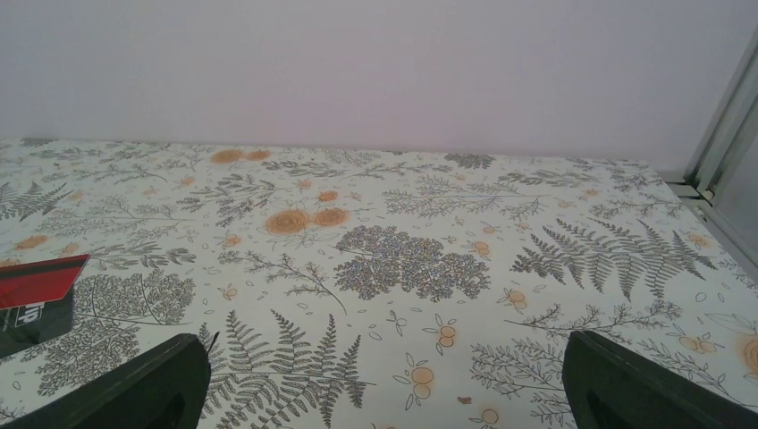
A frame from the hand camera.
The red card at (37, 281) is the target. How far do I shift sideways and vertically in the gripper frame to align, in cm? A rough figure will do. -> 28 left / 11 down
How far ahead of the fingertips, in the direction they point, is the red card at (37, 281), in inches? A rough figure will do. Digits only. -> 7
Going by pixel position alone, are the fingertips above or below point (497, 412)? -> above
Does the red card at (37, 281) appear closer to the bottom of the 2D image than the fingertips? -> no
